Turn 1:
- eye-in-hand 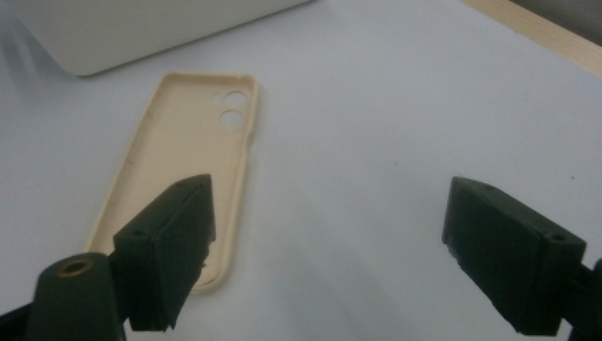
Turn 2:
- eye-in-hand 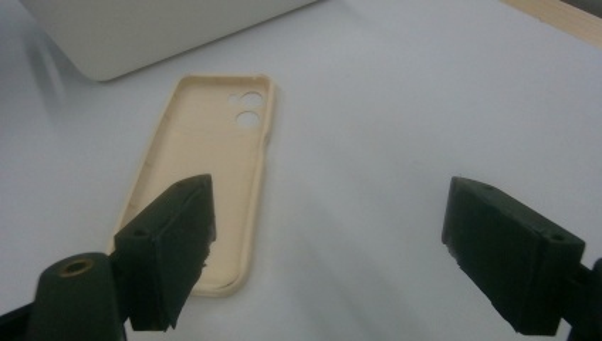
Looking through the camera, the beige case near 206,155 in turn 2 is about 21.7 centimetres away.
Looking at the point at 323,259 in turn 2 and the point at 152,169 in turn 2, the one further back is the point at 152,169 in turn 2.
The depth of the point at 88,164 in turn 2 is 21.7 centimetres.
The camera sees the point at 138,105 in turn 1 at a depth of 24.1 centimetres.
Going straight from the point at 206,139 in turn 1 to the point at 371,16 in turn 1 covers 21.7 centimetres.
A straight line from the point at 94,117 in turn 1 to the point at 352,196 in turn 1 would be 20.2 centimetres long.
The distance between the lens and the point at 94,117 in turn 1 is 23.4 centimetres.
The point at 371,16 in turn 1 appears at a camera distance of 31.7 centimetres.
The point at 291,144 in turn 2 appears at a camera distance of 22.1 centimetres.
